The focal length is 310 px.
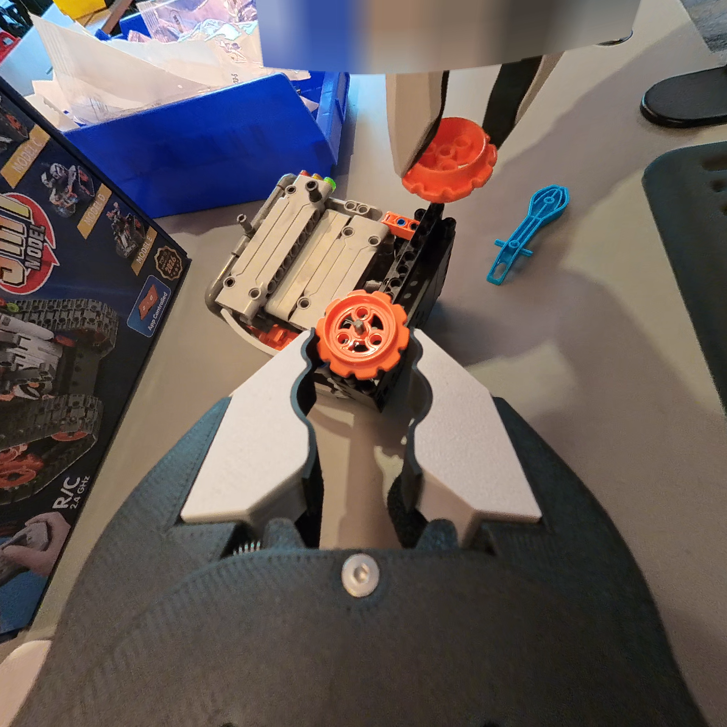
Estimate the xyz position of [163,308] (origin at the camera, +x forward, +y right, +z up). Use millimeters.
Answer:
(290, -191, 52)

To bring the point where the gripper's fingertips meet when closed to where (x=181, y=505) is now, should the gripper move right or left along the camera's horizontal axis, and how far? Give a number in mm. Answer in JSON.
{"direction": "left", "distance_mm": 38}

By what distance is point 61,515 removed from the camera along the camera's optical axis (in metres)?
0.223

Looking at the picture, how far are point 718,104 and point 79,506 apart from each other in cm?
58.3

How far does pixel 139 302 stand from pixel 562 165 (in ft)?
1.250

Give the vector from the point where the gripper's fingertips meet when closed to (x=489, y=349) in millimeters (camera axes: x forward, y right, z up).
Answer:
(60, 87, -6)

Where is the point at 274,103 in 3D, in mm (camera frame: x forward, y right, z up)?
(235, -69, 200)

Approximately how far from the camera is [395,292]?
5.81 inches

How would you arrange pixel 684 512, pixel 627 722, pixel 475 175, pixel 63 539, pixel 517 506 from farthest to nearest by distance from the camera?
pixel 63 539 > pixel 684 512 > pixel 475 175 > pixel 517 506 > pixel 627 722

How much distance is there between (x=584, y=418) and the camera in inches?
7.18

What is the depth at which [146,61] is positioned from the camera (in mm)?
225

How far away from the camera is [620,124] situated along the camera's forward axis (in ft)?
0.852

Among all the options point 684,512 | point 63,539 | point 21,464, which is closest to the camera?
point 684,512

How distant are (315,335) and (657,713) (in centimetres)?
11.9

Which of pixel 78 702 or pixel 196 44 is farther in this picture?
pixel 196 44

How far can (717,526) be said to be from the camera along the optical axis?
5.95 inches

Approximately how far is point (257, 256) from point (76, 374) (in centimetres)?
17.9

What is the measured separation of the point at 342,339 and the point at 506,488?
0.279ft

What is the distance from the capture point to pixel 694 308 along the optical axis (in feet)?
0.615

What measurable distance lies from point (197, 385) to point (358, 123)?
1.083 feet

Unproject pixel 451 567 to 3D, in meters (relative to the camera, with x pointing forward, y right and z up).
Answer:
(0.050, 0.014, -0.033)

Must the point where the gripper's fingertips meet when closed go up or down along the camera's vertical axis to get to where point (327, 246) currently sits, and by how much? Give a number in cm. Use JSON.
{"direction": "up", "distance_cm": 4.8}

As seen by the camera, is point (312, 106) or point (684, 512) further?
point (312, 106)

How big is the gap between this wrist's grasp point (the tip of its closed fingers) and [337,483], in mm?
107

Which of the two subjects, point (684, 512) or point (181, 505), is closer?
point (181, 505)

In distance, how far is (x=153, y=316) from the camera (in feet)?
0.924

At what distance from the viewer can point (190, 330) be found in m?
0.282
